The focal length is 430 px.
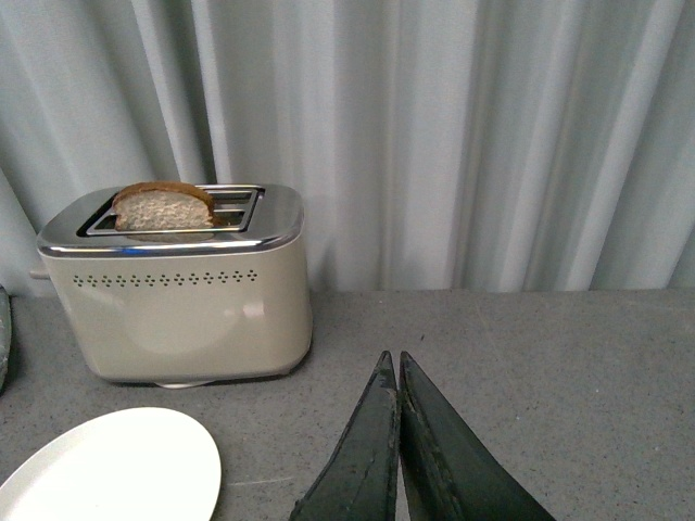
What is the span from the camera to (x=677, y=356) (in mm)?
510

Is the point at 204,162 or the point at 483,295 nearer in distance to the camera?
the point at 204,162

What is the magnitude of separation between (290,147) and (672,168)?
50.9cm

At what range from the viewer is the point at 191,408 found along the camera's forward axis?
0.454m

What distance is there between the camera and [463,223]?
0.617m

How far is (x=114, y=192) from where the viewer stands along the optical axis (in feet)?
1.588

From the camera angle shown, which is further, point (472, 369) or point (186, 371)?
point (472, 369)

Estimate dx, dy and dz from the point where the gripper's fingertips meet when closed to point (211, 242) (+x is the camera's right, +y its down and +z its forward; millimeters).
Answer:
(-130, -43, 287)

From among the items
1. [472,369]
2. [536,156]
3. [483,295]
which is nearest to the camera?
[472,369]

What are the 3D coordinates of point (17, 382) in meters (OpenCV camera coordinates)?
(-0.377, 0.134, 0.489)

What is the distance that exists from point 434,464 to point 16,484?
451 millimetres

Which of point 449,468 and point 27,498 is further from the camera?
point 27,498

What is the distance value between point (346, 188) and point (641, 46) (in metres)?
0.367

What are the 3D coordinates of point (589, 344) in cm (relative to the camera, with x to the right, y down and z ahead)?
(29.9, 9.8, 53.2)

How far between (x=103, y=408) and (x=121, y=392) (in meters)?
0.025

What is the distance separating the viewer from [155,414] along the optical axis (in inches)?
16.70

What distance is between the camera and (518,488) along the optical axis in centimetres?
6.2

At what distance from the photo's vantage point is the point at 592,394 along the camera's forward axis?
462mm

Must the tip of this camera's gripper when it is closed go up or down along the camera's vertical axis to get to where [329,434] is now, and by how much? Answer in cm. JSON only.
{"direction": "down", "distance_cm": 14.3}

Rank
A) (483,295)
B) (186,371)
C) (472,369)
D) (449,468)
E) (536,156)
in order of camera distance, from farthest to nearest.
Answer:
(483,295)
(536,156)
(472,369)
(186,371)
(449,468)

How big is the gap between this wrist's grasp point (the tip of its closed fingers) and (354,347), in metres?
0.439

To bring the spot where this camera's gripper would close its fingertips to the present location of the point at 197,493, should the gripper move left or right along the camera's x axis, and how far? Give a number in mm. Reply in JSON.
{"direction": "left", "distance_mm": 136}

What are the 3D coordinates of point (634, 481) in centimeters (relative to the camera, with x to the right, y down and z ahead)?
(25.0, 18.8, 37.4)

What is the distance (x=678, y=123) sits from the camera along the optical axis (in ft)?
1.763

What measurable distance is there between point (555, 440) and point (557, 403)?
0.051 meters

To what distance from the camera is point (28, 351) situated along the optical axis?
0.535 meters

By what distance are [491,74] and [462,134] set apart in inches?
3.17
